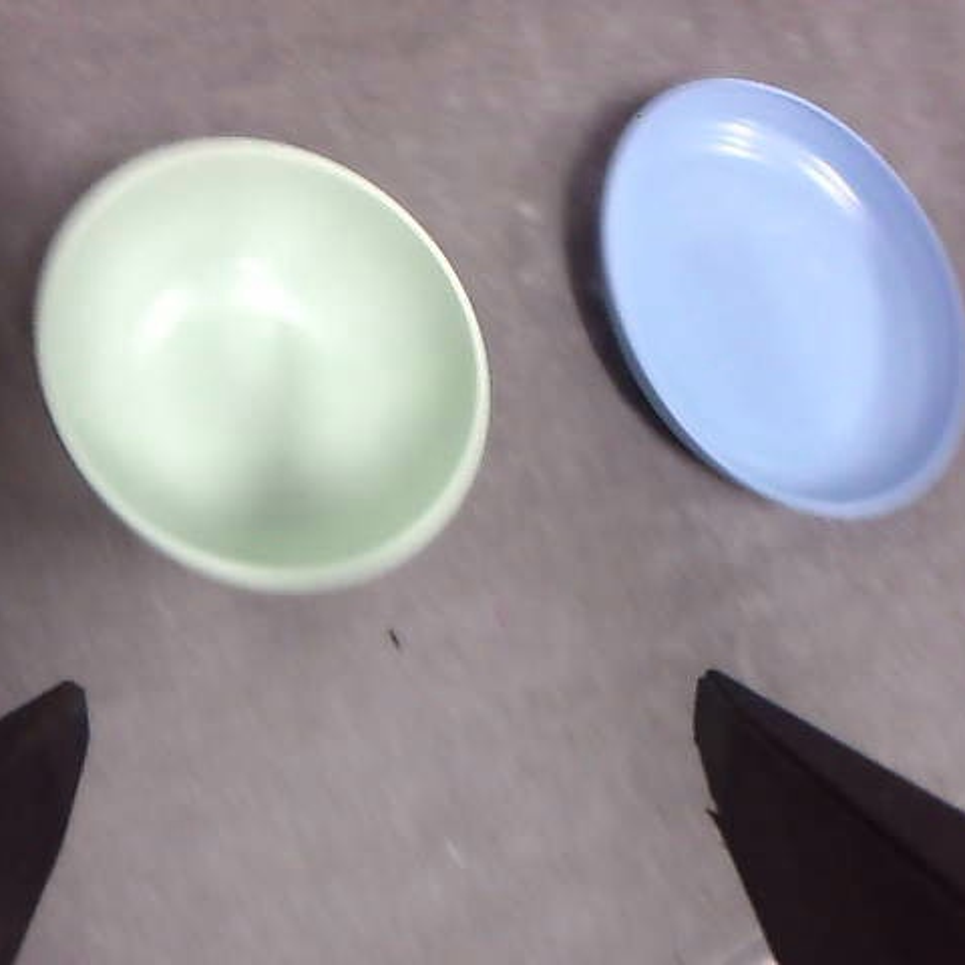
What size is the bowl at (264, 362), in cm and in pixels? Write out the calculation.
Actual size ~ 14.2 cm
Edge pixels: (109, 173), (413, 553)
Size in pixels = sqrt((413 - 109)**2 + (553 - 173)**2) = 487 px
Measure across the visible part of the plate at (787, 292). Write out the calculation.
Actual size ~ 20.6 cm
Edge pixels: (656, 99), (907, 501)
Size in pixels = sqrt((907 - 656)**2 + (501 - 99)**2) = 474 px
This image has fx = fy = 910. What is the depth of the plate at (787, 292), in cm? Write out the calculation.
Distance from the camera = focal length * actual size / size in pixels = 910 * 20.6 / 474 = 39.5 cm
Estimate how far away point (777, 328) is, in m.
0.422
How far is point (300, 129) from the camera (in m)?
0.357
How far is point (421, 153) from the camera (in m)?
0.375
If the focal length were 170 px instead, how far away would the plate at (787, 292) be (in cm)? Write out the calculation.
Distance from the camera = focal length * actual size / size in pixels = 170 * 20.6 / 474 = 7.4 cm
